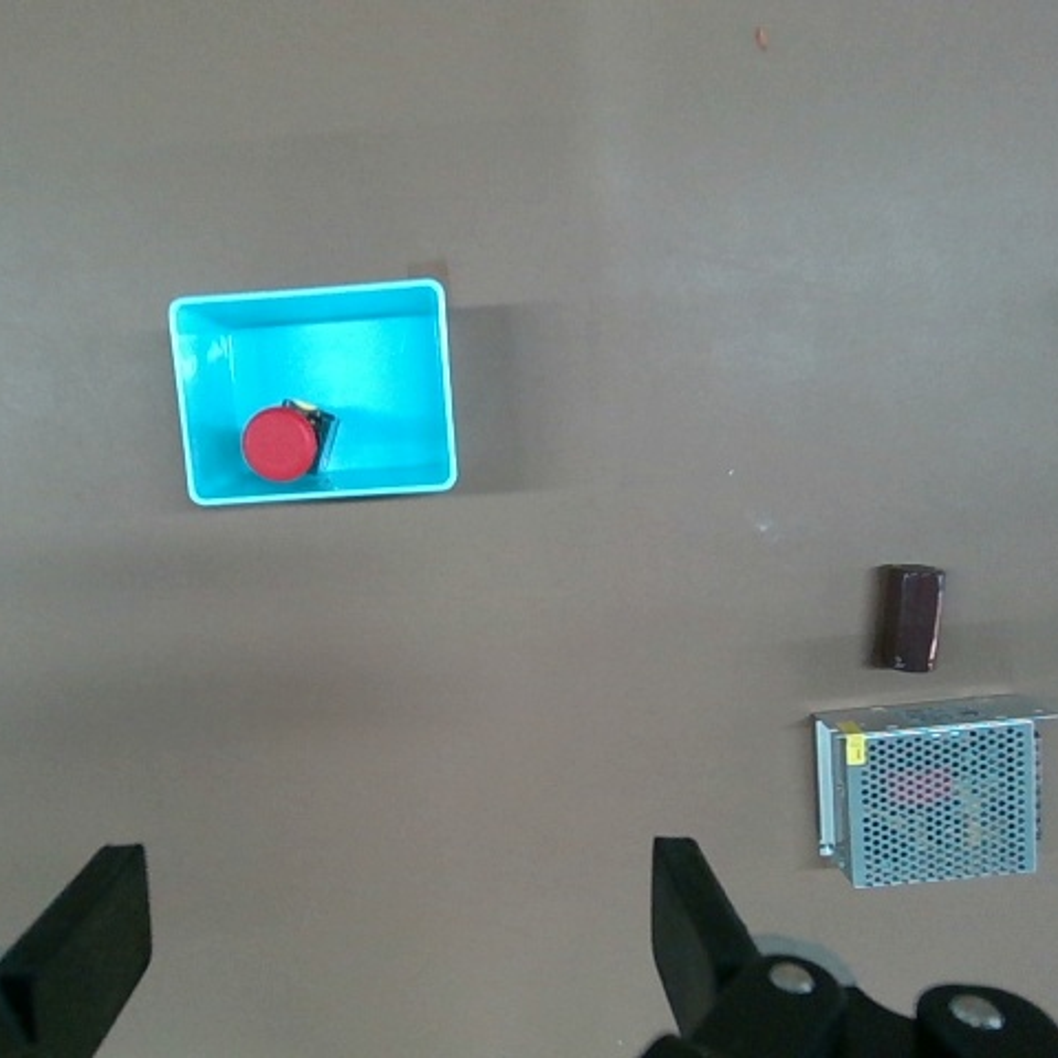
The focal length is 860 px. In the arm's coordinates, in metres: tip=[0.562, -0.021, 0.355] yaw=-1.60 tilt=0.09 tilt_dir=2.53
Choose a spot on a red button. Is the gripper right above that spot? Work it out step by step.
Red button: pixel (278, 441)
Going straight down, the gripper lands at: (472, 542)
Gap right in the image ≈ -0.096 m
Gap up in the image ≈ 0.066 m
Image right, in the arm's axes = (cos(yaw), sin(yaw)) = (cos(-1.60), sin(-1.60)) = (-0.029, -1.000)
Image up, in the arm's axes = (-sin(yaw), cos(yaw)) = (1.000, -0.029)
Move = gap right × image right + gap up × image up = -0.096 × (-0.029, -1.000) + 0.066 × (1.000, -0.029) = (0.069, 0.094) m
Target = tip + move = (0.562, -0.021) + (0.069, 0.094) = (0.631, 0.073) m
Length of the move = √(0.069² + 0.094²) = 0.117 m
Lined up (within 0.02 m)? 0.117 ≥ 0.02, so no
